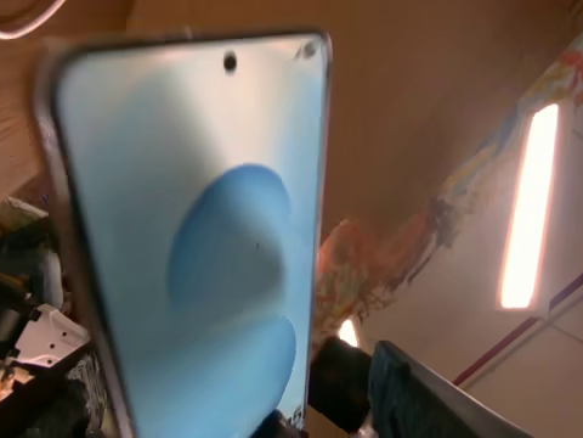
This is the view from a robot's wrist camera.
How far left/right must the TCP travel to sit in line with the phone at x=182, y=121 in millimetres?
It comes to 12mm to the left.
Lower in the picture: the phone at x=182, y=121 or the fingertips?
In the picture, the fingertips appear lower than the phone at x=182, y=121.
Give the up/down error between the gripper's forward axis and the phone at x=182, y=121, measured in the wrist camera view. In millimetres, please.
I'd say 55mm up.
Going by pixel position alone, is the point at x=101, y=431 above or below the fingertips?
In the picture, the point at x=101, y=431 is below the fingertips.
